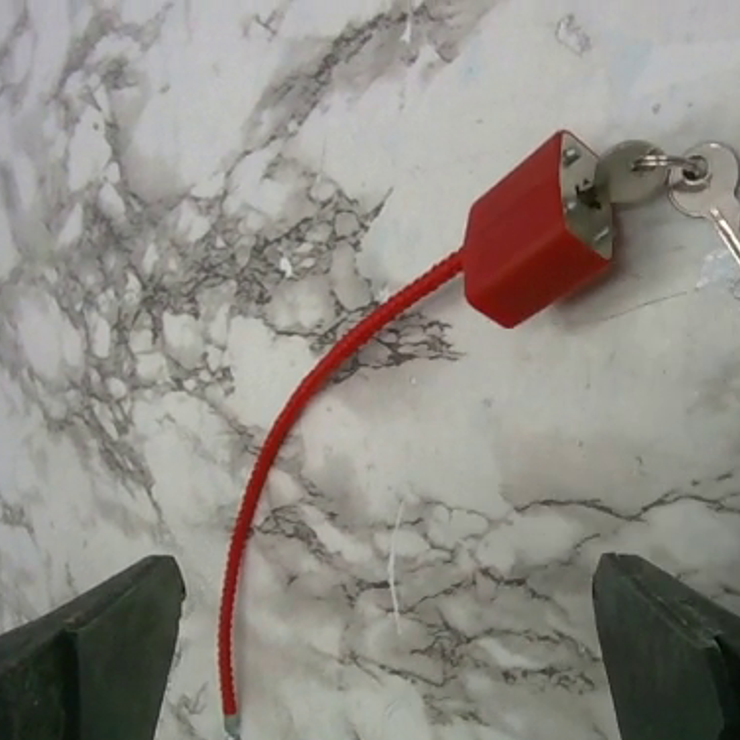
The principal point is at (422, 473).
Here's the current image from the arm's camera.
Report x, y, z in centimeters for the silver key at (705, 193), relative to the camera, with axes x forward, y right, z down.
(16.2, 5.9, -5.9)
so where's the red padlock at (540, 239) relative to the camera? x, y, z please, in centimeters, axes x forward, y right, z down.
(16.2, 2.5, -4.9)
